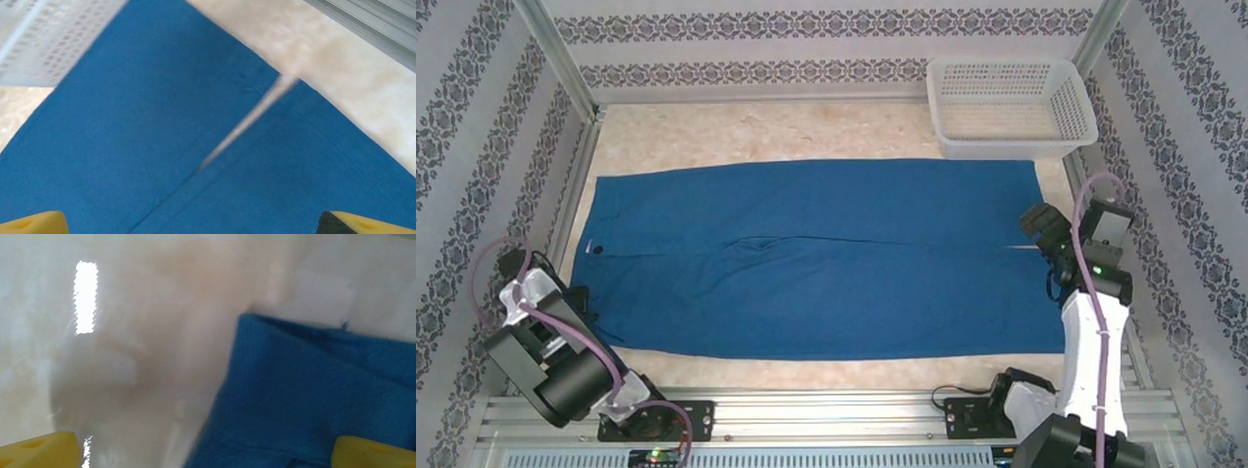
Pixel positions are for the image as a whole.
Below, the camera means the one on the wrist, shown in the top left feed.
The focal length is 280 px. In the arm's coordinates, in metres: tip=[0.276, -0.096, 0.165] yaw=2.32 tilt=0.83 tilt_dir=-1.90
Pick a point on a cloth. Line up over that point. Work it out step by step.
Cloth: at (179, 160)
Going straight down, the gripper lands at: (278, 205)
Gap right in the picture ≈ -0.093 m
Gap up in the picture ≈ 0.041 m
Picture right, in the arm's axes = (cos(yaw), sin(yaw)) = (cos(2.32), sin(2.32)) = (-0.681, 0.732)
Picture up, in the arm's axes = (-sin(yaw), cos(yaw)) = (-0.732, -0.681)
Move = gap right × picture right + gap up × picture up = -0.093 × (-0.681, 0.732) + 0.041 × (-0.732, -0.681) = (0.033, -0.096) m
Target = tip + move = (0.276, -0.096) + (0.033, -0.096) = (0.309, -0.192) m
Distance to move = √(0.033² + (-0.096)²) = 0.102 m
Lined up before the move (within 0.02 m)? 0.102 ≥ 0.02, so no
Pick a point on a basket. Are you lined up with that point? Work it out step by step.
Basket: at (46, 13)
Going straight down, the gripper lands at: (278, 205)
Gap right in the picture ≈ -0.193 m
Gap up in the picture ≈ 0.183 m
Picture right, in the arm's axes = (cos(yaw), sin(yaw)) = (cos(2.32), sin(2.32)) = (-0.681, 0.732)
Picture up, in the arm's axes = (-sin(yaw), cos(yaw)) = (-0.732, -0.681)
Move = gap right × picture right + gap up × picture up = -0.193 × (-0.681, 0.732) + 0.183 × (-0.732, -0.681) = (-0.003, -0.266) m
Target = tip + move = (0.276, -0.096) + (-0.003, -0.266) = (0.273, -0.362) m
Distance to move = √((-0.003)² + (-0.266)²) = 0.266 m
Lined up (within 0.02 m)? 0.266 ≥ 0.02, so no
